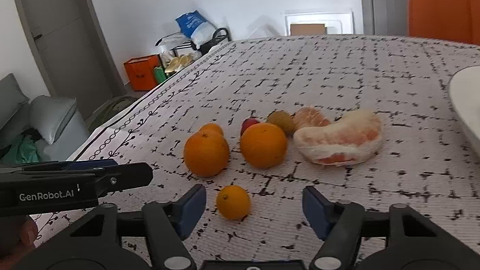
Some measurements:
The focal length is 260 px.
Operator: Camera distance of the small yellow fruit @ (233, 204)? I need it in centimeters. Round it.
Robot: 17 centimeters
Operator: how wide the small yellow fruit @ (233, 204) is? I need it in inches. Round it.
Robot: 1 inch
